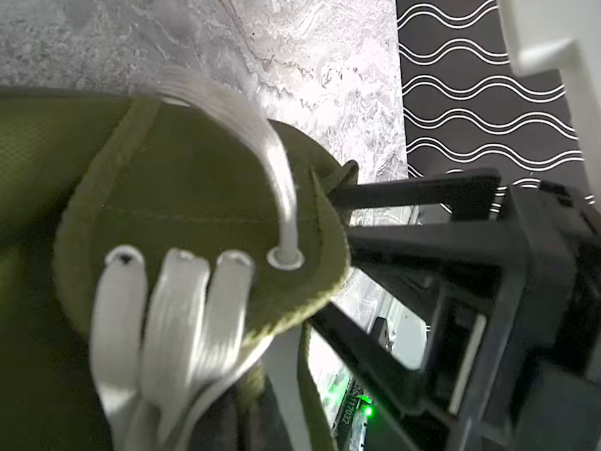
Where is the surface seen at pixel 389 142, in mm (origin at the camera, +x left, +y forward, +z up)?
(-90, 464, 85)

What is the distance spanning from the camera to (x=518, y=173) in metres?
0.556

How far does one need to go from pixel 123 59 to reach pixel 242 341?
0.106m

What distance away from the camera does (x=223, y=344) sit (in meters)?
0.087

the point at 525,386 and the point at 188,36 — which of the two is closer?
the point at 525,386

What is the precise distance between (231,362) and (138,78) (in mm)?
109

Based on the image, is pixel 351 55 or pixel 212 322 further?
pixel 351 55

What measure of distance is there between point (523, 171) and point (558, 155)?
4.0 cm

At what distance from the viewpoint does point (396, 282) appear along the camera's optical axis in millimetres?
185

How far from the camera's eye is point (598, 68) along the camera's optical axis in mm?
143

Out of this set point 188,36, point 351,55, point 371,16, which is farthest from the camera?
point 371,16

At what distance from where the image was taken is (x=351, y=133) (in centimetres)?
36.0

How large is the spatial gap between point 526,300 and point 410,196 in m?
0.077

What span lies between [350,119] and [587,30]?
21.8cm

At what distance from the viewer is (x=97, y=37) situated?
5.15 inches

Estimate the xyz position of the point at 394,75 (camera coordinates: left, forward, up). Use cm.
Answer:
(-9.7, 45.7, 15.0)

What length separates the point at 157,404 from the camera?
85 millimetres

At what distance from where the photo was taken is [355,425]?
0.430 metres

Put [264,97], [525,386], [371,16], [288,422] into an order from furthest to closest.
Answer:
[371,16] → [264,97] → [525,386] → [288,422]

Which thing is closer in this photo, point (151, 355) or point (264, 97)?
point (151, 355)

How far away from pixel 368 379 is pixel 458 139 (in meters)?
0.442

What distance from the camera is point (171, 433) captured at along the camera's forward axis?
0.279 ft

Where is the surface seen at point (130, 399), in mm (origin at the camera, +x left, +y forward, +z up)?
(33, 85, -31)
